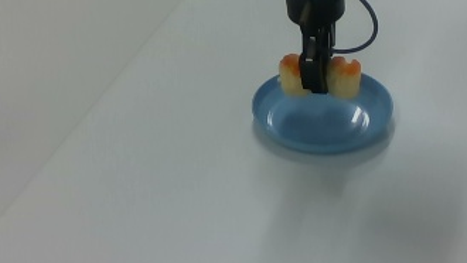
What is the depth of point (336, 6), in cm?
107.2
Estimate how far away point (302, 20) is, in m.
1.083
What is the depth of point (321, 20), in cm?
107.7
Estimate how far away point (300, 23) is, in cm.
108.8
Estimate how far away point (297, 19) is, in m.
1.087
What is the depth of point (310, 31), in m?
1.089
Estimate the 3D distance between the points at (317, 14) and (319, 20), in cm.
0.9
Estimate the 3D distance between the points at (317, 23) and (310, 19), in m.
0.011
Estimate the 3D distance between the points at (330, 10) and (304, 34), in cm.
4.7
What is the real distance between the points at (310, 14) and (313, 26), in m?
0.017
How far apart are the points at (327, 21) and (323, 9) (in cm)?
2.1
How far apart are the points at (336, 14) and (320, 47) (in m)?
0.049
